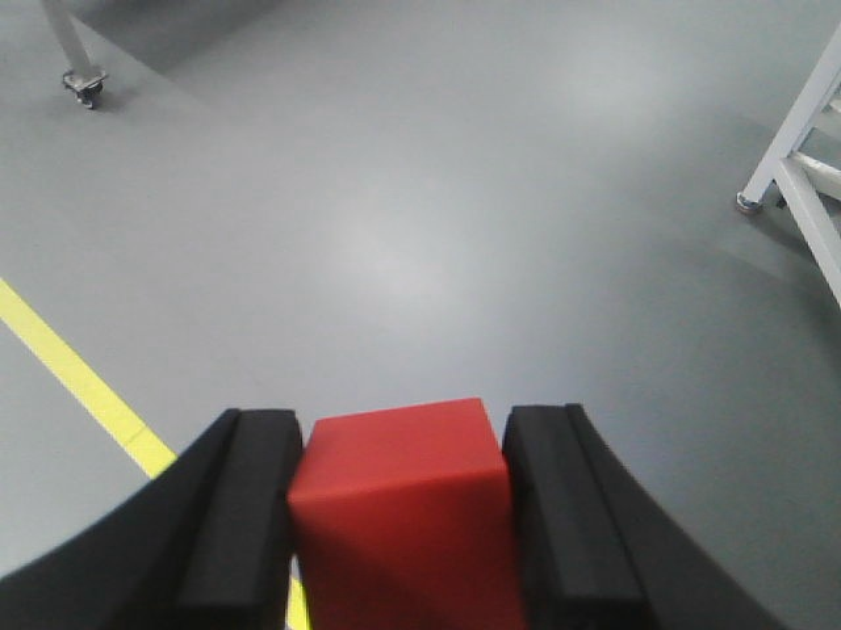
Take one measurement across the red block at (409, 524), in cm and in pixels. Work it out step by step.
Physical span ≈ 3.5 cm
Opposite edges: (298, 539), (510, 512)
Span in pixels = √((510 − 298)² + (539 − 512)²) = 214 px
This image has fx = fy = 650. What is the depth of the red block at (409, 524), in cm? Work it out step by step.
Distance from the camera = focal length × physical span ÷ span in pixels = 650 × 3.5 ÷ 214 = 10.6 cm
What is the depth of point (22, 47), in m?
1.86
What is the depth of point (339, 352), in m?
1.29
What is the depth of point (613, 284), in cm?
138.0
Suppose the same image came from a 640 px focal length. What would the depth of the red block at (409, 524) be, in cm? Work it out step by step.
Distance from the camera = focal length × physical span ÷ span in pixels = 640 × 3.5 ÷ 214 = 10.5 cm
